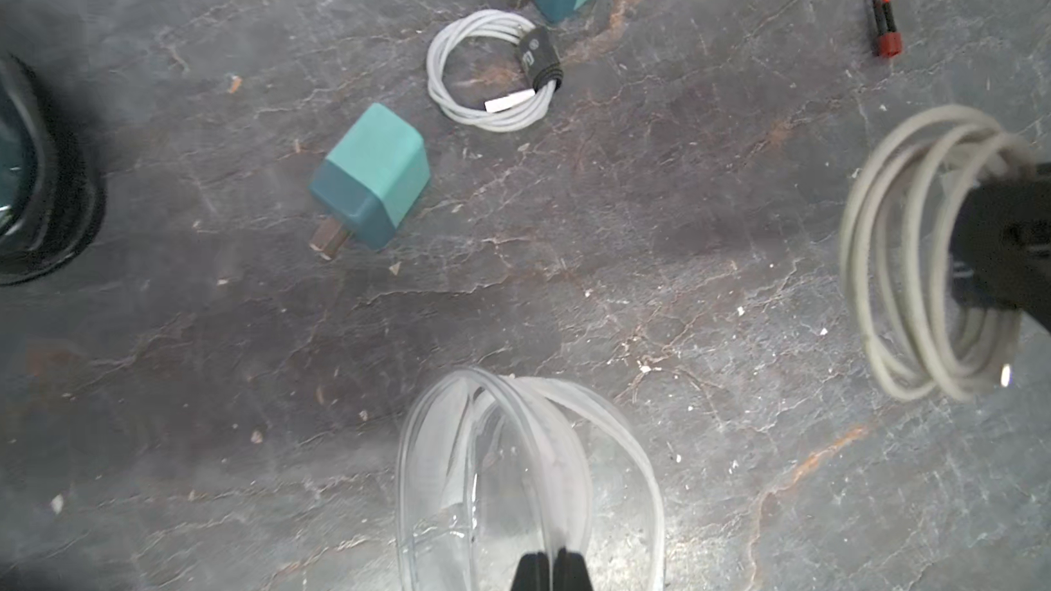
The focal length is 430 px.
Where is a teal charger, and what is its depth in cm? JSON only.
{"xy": [371, 177], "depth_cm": 17.5}
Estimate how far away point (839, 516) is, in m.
0.243
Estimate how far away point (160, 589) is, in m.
0.187
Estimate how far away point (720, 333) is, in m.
0.240
